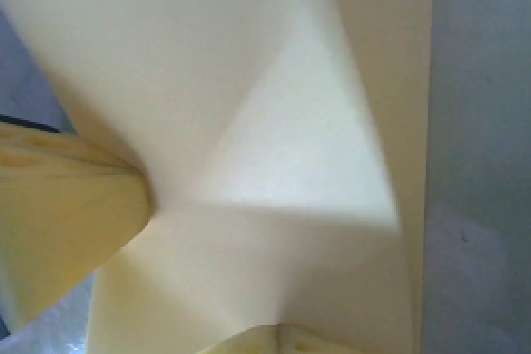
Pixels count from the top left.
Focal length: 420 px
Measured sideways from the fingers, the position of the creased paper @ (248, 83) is 0.6 cm left.
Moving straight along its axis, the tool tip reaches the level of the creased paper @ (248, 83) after 1.3 cm.
